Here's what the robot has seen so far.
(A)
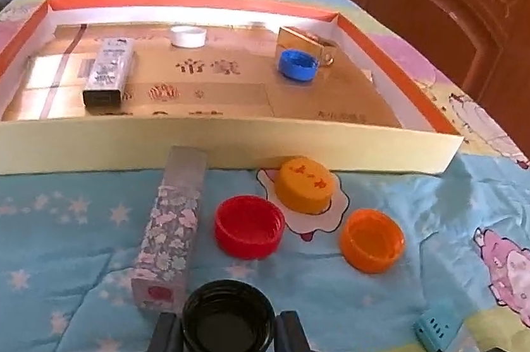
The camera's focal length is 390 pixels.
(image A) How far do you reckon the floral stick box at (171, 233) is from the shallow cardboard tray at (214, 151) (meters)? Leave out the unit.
0.062
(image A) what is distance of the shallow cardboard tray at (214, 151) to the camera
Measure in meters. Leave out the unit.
0.193
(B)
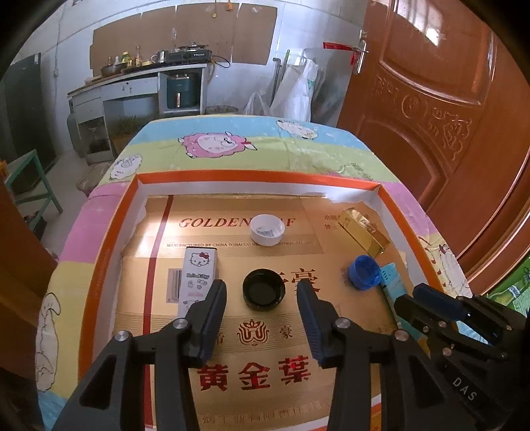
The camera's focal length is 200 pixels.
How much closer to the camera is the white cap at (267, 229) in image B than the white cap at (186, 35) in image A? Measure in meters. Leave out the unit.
0.111
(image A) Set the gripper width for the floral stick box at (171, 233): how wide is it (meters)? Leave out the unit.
0.020
